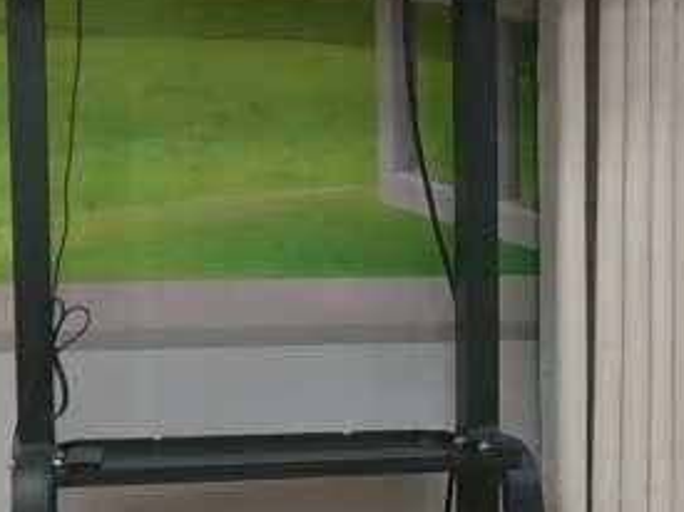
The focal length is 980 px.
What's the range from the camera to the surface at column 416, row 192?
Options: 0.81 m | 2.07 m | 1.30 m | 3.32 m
1.30 m

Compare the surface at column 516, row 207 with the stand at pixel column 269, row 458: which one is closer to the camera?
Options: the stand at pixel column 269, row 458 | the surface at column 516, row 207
the stand at pixel column 269, row 458

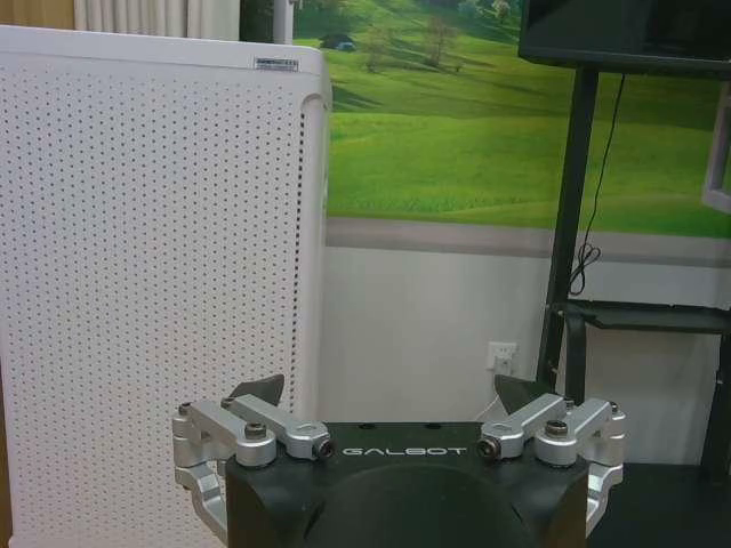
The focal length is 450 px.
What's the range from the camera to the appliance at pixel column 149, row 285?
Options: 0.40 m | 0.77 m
0.77 m

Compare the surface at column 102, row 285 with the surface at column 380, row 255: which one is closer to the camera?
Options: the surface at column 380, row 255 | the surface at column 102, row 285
the surface at column 102, row 285

